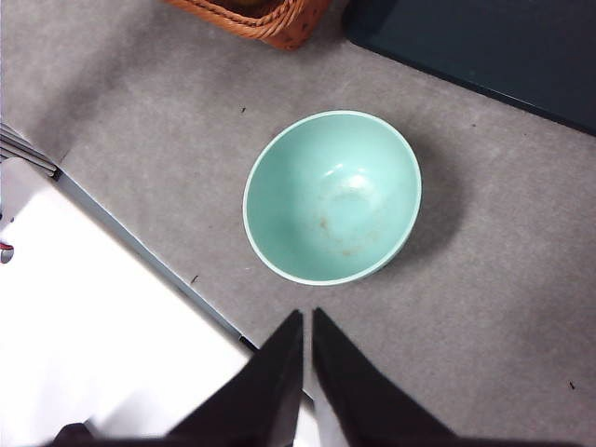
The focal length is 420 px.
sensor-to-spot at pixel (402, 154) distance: 0.269 m
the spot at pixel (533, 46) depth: 0.306 m
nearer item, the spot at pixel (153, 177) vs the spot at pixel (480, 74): the spot at pixel (480, 74)
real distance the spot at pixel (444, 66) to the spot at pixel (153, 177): 0.273 m
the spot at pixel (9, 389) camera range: 0.385 m
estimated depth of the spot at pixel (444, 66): 0.325 m
